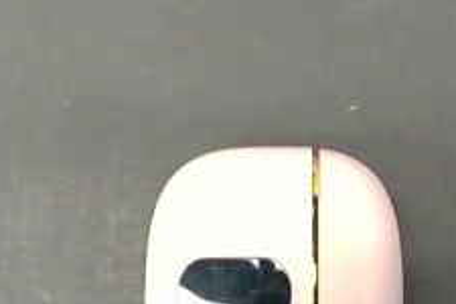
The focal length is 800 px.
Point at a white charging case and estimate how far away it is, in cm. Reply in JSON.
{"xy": [272, 270], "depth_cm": 12.8}
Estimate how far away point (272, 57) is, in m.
0.160
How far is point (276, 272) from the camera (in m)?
0.128
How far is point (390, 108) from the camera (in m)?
0.158
